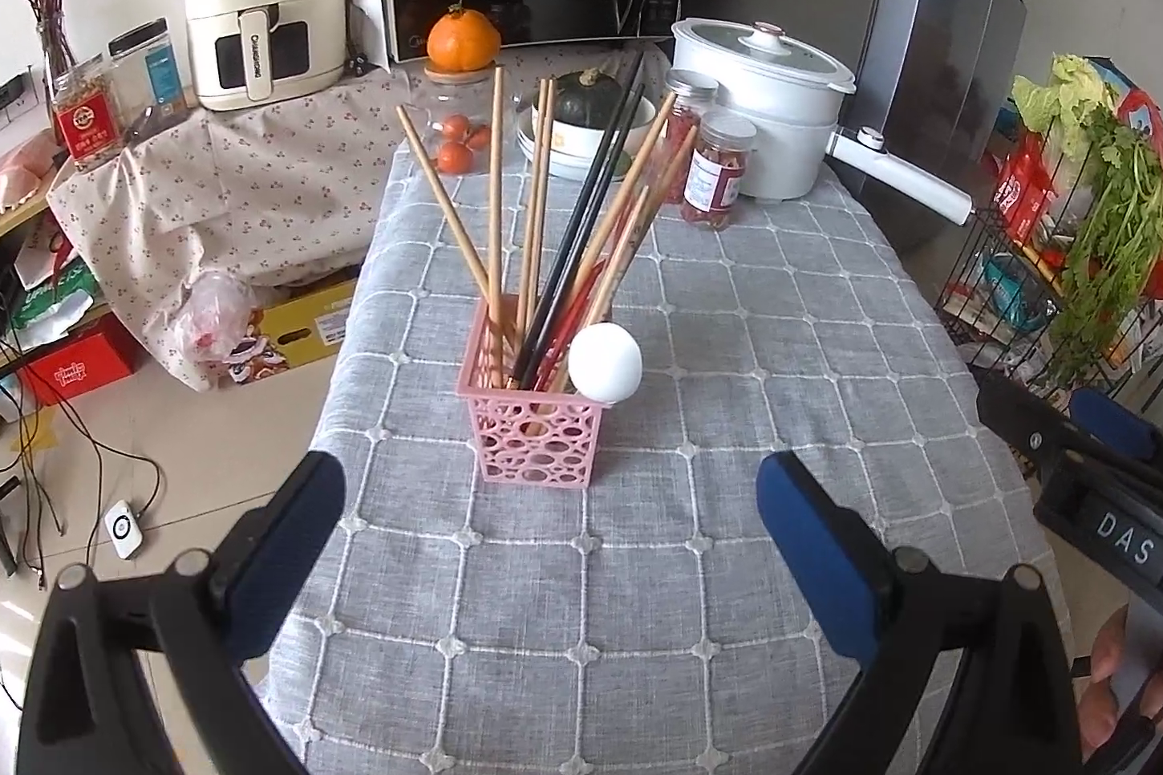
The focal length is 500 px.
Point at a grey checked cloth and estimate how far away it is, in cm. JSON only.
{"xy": [612, 654], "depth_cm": 22.4}
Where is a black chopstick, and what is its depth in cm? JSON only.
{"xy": [599, 180], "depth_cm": 25.2}
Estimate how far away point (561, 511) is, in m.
0.291
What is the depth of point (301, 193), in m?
0.625
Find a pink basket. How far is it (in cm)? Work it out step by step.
Position in the image: (532, 436)
Edges: (457, 385), (602, 416)
Span in pixels = sqrt((602 - 457)^2 + (416 - 385)^2) = 148 px
Physical span ≈ 7.5 cm
Distance from the camera = focal length * physical span / span in pixels = 500 * 7.5 / 148 = 25.3 cm
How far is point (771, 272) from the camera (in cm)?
46.6
